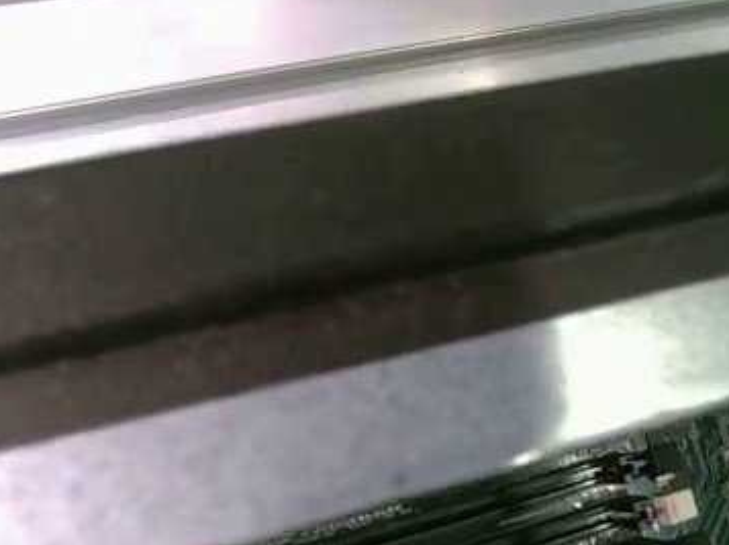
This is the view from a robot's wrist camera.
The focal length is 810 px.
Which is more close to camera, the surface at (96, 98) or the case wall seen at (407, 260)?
The case wall seen at (407, 260).
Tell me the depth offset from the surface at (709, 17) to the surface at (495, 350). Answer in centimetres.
Approx. -20.7 centimetres.
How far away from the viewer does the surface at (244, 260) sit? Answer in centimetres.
Approx. 3.7 centimetres.
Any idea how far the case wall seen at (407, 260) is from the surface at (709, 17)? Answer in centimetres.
Approx. 24.6 centimetres.
